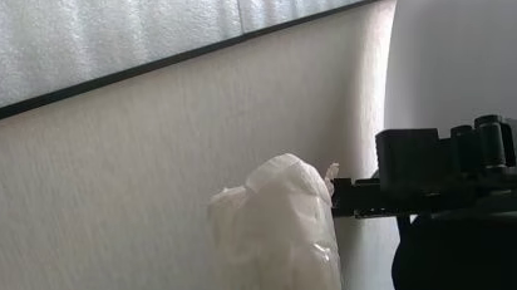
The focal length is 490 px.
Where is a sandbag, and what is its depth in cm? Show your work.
Position in the image: (286, 265)
Endpoints: (223, 289), (341, 284)
Size in pixels = √((341 - 223)² + (289 - 284)²) = 118 px
True size ≈ 3.8 cm
Depth = focal length · true size / size in pixels = 490 · 3.8 / 118 = 15.8 cm
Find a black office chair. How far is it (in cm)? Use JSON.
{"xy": [512, 275], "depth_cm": 92.1}
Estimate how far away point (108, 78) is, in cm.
58.8
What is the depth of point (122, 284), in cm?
66.8
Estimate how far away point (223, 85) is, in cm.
80.1
